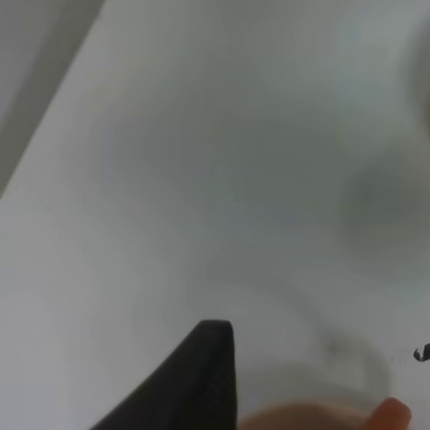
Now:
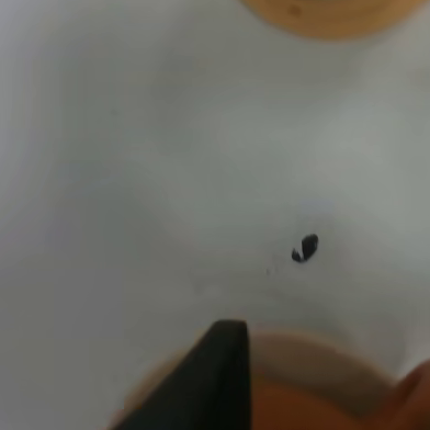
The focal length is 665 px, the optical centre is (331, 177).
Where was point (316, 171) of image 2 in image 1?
out of view
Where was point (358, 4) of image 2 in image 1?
out of view
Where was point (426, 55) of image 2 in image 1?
out of view
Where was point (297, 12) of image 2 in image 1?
out of view
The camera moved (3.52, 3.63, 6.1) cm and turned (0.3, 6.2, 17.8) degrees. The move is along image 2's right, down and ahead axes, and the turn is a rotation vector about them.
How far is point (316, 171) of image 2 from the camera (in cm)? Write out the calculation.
Same point in image 1: out of view, so can't triangulate
Estimated depth ≈ 19.4 cm
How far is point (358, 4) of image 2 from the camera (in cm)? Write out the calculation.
Same point in image 1: out of view, so can't triangulate
Estimated depth ≈ 18.8 cm
